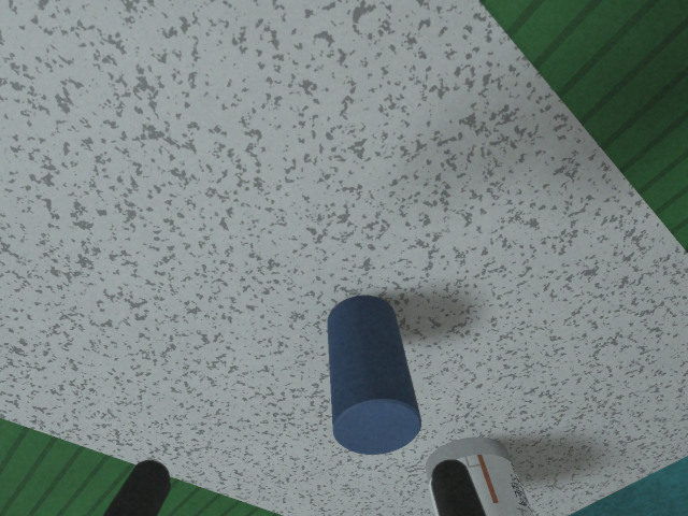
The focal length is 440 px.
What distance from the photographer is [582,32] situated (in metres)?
0.192

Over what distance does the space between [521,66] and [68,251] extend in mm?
240

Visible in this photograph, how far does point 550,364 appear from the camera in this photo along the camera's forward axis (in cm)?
31.0

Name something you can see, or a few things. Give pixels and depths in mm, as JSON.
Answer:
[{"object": "cylinder", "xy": [370, 378], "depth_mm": 210}]

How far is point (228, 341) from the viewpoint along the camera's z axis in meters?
0.277

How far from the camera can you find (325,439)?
34.0cm

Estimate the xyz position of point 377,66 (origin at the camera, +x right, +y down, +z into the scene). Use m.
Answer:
(0.015, -0.083, 0.193)

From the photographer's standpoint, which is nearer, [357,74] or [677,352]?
[357,74]

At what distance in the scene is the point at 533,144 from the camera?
21.8cm

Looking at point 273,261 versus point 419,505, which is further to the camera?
point 419,505

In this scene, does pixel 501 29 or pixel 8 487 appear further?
pixel 8 487

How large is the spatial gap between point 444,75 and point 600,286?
16.7cm

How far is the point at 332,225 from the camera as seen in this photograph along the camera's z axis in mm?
235

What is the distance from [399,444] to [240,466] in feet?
0.615

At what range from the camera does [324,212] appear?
0.757ft

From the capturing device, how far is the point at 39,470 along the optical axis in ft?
1.114

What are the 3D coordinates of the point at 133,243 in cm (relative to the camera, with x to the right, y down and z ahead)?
(-11.0, -0.8, 23.3)

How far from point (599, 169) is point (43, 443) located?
1.322 ft
